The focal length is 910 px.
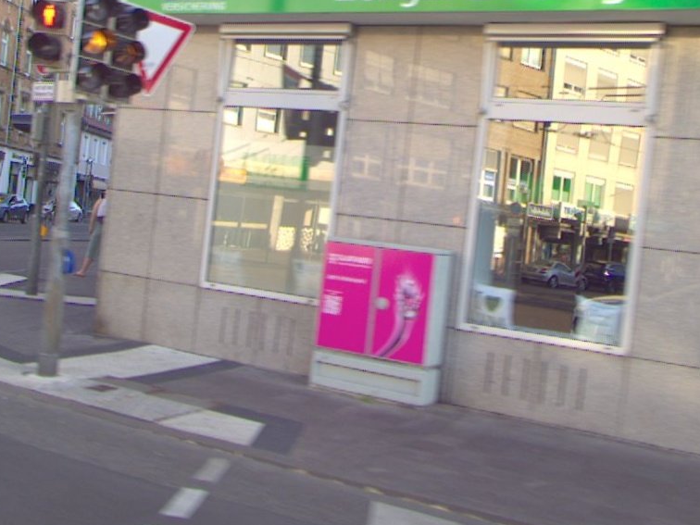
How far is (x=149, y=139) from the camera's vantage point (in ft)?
31.7

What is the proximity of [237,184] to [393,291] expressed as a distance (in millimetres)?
2404

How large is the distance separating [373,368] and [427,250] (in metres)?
1.11

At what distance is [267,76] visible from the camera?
33.0 feet

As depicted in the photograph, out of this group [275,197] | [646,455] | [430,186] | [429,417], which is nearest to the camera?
[646,455]

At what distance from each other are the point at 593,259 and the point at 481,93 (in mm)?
14728

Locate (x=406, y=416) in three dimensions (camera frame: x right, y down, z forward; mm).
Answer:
(471, 1229, 7607)

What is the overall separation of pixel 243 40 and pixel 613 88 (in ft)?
12.9

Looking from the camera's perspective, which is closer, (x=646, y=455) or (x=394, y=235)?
(x=646, y=455)

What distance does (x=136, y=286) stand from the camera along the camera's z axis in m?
9.74

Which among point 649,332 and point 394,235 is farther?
point 394,235

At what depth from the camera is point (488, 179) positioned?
8.32 meters

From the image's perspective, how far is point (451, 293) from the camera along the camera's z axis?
8.07 meters

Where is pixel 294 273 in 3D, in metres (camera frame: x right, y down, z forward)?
(-0.54, 0.11, 8.87)

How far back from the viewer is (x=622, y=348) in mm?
7610

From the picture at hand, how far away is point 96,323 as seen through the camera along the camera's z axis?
10237 millimetres

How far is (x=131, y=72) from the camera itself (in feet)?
26.5

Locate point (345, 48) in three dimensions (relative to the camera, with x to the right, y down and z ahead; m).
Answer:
(-0.05, -2.15, 9.50)

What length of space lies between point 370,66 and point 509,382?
3.08m

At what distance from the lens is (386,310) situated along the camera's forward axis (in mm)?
7999

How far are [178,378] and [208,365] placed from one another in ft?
2.47

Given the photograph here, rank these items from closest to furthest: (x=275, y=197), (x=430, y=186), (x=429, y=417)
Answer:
1. (x=429, y=417)
2. (x=430, y=186)
3. (x=275, y=197)

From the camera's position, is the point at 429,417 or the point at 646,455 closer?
the point at 646,455
